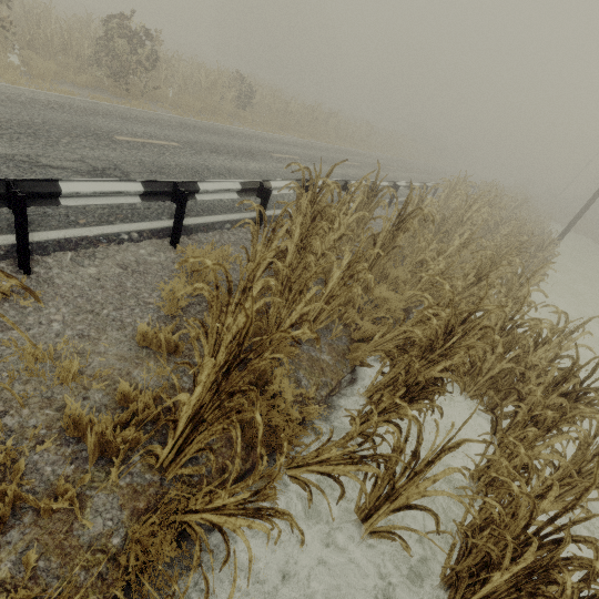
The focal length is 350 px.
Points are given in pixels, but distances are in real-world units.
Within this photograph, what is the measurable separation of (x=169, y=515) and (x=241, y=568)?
89 cm

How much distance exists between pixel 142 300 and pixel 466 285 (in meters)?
5.51

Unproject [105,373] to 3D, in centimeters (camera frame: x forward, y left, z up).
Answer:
(322, 178, -68)

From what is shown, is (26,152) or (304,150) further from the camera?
(304,150)

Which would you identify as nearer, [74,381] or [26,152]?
[74,381]

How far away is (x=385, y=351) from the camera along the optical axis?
15.8ft

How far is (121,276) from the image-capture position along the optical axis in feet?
14.8

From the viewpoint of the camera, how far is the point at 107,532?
2296 mm

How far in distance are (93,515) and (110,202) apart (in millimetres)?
3643

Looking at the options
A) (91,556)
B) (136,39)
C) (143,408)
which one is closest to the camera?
(91,556)

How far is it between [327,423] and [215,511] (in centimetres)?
205

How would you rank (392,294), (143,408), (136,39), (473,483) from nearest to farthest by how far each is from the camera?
(143,408)
(473,483)
(392,294)
(136,39)

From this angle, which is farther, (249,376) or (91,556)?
(249,376)

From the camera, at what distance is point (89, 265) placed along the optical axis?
4451mm

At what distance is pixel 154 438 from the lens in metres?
2.90

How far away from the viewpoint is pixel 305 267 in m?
4.82

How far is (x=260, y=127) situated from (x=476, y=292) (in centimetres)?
1661

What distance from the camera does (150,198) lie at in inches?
199

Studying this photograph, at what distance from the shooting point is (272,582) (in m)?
2.74

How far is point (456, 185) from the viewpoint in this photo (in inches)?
542
